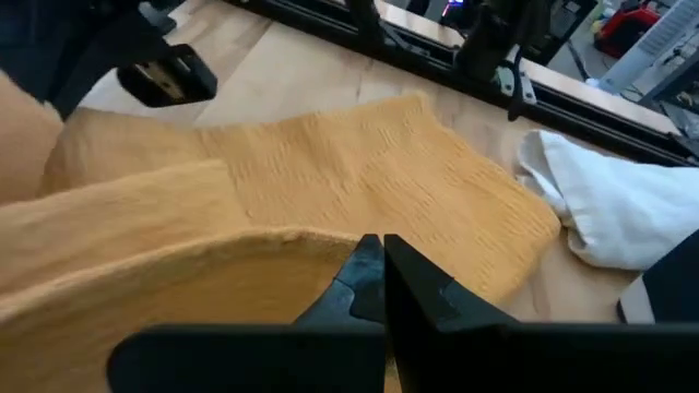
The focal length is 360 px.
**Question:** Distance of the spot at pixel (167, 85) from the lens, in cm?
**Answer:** 23

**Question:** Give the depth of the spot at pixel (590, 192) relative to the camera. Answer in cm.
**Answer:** 35

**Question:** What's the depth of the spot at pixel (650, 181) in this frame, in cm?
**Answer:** 39

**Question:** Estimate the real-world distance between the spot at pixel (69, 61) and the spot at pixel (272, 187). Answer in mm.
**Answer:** 142

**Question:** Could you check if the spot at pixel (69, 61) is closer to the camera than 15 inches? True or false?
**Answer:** true

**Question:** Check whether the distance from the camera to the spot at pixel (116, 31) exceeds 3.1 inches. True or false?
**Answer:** true

